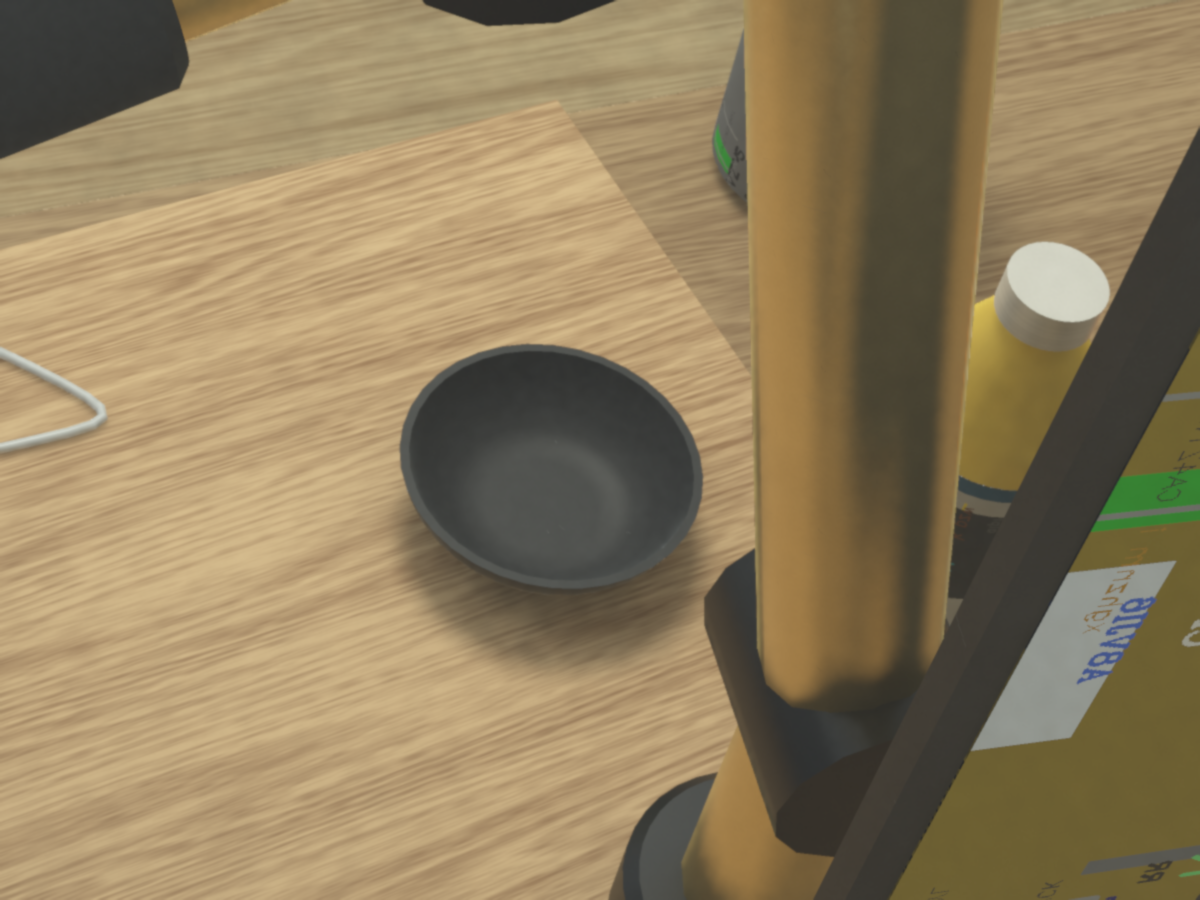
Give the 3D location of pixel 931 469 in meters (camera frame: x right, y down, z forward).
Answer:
(0.069, 0.004, 0.543)

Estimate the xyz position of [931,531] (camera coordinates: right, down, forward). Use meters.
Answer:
(0.072, 0.018, 0.565)

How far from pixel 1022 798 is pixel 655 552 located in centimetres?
36.6

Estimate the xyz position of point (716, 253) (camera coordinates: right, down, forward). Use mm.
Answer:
(42, -70, 928)

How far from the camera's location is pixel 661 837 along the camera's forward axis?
2.412 ft

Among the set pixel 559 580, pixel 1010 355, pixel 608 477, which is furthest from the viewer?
pixel 608 477

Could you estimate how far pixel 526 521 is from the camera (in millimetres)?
834

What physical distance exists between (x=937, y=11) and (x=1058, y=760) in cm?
12.9

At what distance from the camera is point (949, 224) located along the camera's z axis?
477 millimetres

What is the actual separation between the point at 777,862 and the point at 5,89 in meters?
0.34

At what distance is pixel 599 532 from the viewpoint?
0.84 meters

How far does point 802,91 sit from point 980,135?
0.04m

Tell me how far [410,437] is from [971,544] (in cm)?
17.8

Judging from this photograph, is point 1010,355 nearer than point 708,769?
Yes

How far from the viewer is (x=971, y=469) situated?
762 millimetres

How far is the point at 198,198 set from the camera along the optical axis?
2.952ft

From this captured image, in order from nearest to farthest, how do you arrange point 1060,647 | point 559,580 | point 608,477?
point 1060,647 → point 559,580 → point 608,477

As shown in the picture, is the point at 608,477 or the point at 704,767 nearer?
the point at 704,767

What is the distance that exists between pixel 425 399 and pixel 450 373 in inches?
0.56

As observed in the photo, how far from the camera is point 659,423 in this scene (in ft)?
2.77

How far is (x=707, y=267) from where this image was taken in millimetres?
923

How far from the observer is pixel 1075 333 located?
0.73 m
